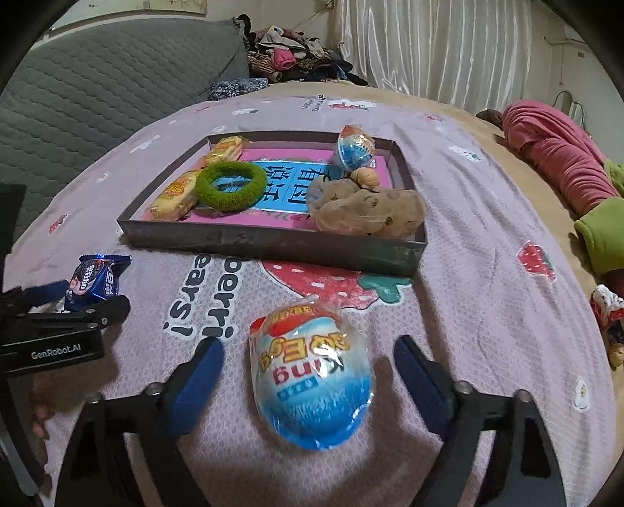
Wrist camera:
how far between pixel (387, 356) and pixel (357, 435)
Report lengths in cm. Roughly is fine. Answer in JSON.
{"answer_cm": 5}
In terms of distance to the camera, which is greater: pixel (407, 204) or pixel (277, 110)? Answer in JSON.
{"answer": "pixel (277, 110)"}
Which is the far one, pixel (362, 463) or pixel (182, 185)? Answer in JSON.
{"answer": "pixel (182, 185)"}
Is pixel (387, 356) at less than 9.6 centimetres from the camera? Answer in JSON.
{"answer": false}
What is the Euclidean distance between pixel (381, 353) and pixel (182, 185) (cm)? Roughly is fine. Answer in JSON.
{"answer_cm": 25}
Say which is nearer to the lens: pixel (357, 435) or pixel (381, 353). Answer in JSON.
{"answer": "pixel (357, 435)"}
